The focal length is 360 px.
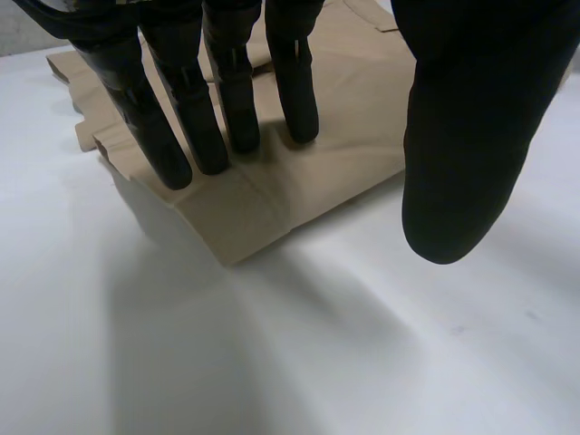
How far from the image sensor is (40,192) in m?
0.349

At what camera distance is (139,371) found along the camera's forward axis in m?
0.240

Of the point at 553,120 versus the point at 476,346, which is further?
the point at 553,120

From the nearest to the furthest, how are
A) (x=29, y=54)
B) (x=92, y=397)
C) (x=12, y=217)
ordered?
(x=92, y=397)
(x=12, y=217)
(x=29, y=54)

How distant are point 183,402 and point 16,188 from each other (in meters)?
0.281

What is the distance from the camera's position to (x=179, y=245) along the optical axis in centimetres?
31.0

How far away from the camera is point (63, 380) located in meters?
0.234

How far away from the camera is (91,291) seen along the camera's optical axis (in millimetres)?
278

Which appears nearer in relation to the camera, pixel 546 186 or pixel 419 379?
pixel 419 379

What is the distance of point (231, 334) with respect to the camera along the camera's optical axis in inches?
10.06

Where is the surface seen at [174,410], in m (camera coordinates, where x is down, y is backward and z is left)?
(0.120, -0.224, 0.074)

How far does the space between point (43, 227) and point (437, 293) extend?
0.345 meters

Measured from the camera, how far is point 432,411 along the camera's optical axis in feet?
0.735

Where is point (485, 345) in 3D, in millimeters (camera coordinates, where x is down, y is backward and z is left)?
(90, -253, -139)

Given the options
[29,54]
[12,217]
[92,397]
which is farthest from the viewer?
[29,54]

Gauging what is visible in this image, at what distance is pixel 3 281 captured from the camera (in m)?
0.280

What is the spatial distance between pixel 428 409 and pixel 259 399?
108 mm

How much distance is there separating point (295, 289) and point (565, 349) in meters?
0.198

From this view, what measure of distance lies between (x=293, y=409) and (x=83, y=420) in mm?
131

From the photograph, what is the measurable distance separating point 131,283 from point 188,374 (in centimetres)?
9.1

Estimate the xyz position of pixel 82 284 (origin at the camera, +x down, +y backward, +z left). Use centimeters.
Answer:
(5.1, -28.2, 16.7)

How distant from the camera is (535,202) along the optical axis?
1.135ft
